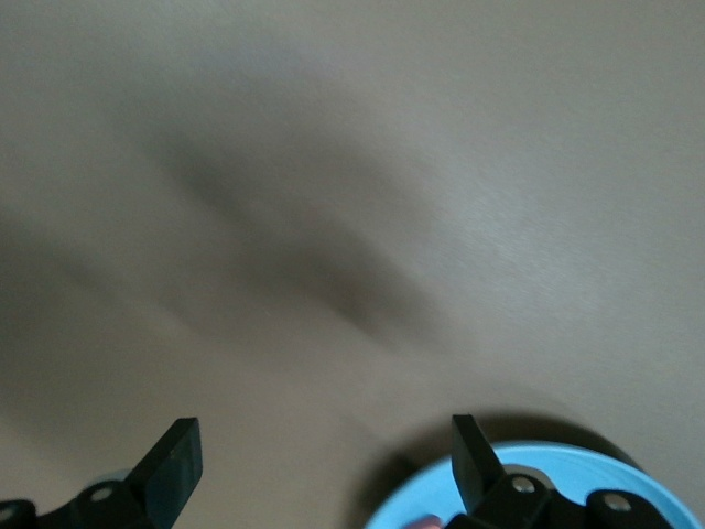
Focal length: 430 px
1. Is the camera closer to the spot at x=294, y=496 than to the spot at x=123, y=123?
No
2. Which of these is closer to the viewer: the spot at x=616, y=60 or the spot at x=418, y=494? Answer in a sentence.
Measured from the camera, the closer of the spot at x=616, y=60 and the spot at x=418, y=494 is the spot at x=616, y=60.
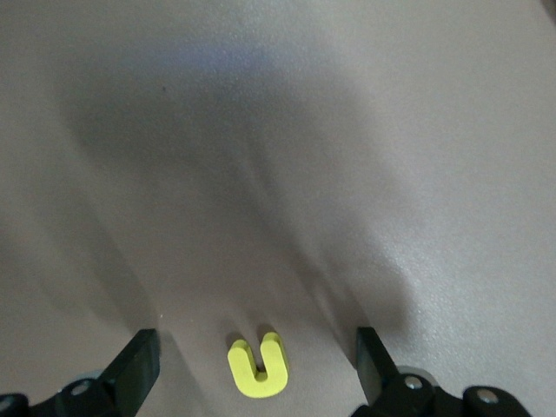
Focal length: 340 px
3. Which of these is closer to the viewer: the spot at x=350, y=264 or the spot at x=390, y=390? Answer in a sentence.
Measured from the camera, the closer of the spot at x=350, y=264 and the spot at x=390, y=390 is the spot at x=390, y=390.
